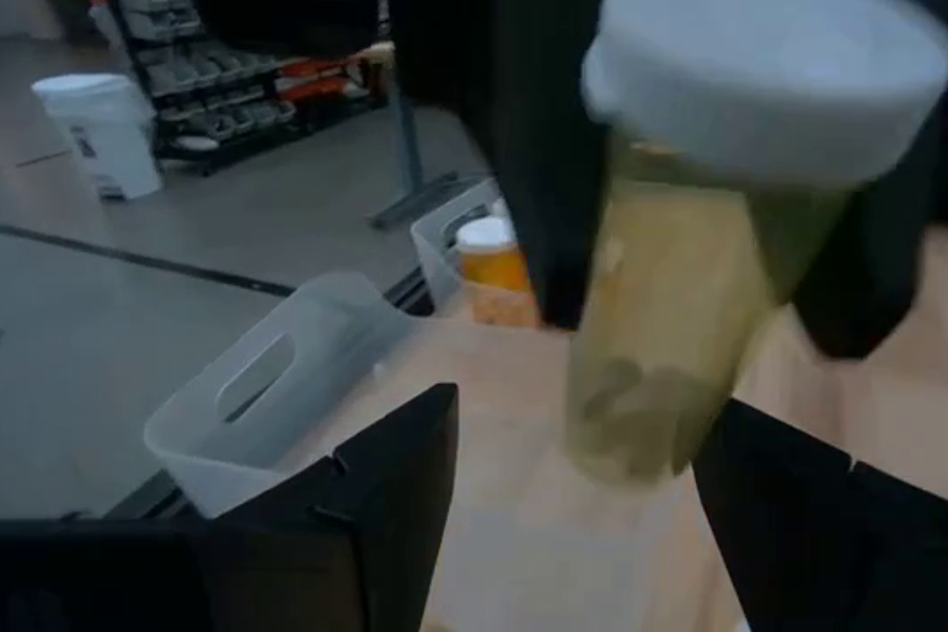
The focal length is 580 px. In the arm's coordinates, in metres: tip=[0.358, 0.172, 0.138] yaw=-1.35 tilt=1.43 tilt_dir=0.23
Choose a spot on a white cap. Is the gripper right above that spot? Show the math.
White cap: pixel (782, 84)
Where the gripper would land: below the picture
Error right in the picture ≈ 0.009 m
Error up in the picture ≈ -0.049 m (as if seen from straight overhead; perspective puts the point's pixel above the landing spot)
Picture right, in the arm's axes = (cos(yaw), sin(yaw)) = (cos(-1.35), sin(-1.35)) = (0.219, -0.976)
Picture up, in the arm's axes = (-sin(yaw), cos(yaw)) = (0.976, 0.219)
Move = error right · picture right + error up · picture up = 0.009 · (0.219, -0.976) + (-0.049) · (0.976, 0.219) = (-0.046, -0.020) m
Goal = tip + move = (0.358, 0.172) + (-0.046, -0.020) = (0.312, 0.152) m
Length of the move = √((-0.046)² + (-0.020)²) = 0.050 m
Lined up (within 0.02 m)? 0.050 ≥ 0.02, so no
